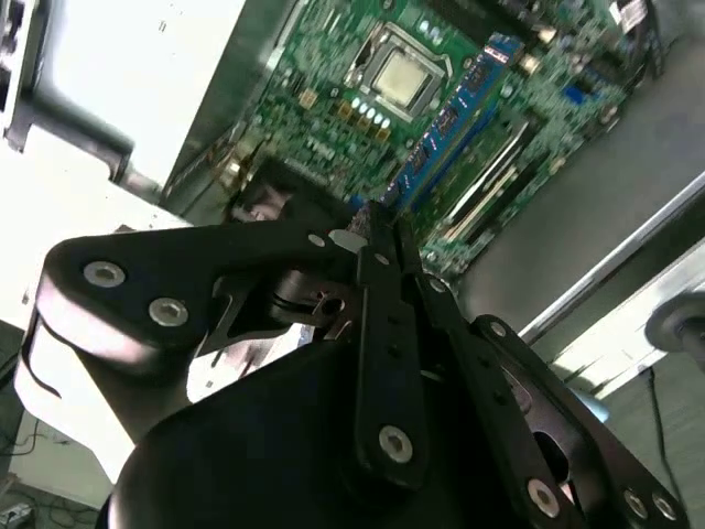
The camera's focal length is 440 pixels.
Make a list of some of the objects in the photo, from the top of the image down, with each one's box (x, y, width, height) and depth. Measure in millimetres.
1. green motherboard: [236, 0, 391, 279]; 350 mm
2. black plastic part: [644, 292, 61, 78]; 459 mm

